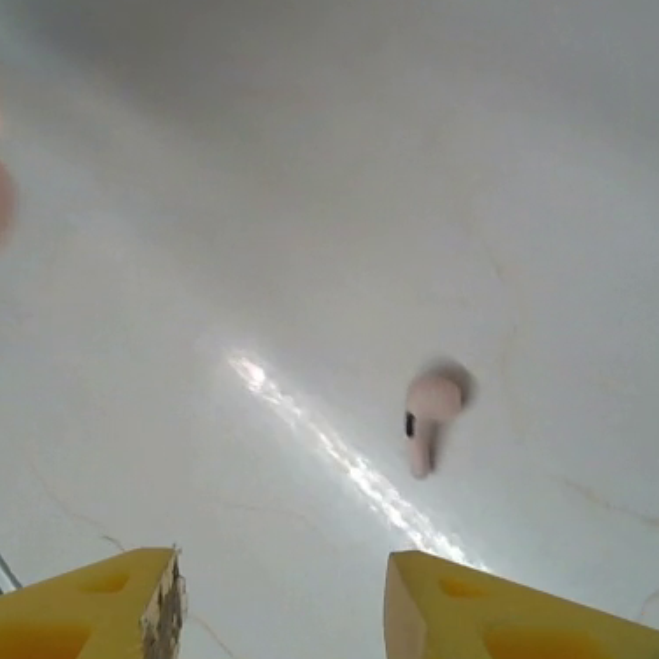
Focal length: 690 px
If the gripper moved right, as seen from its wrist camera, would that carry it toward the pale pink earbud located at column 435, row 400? yes
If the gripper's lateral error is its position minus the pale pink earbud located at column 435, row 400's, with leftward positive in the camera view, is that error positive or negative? positive
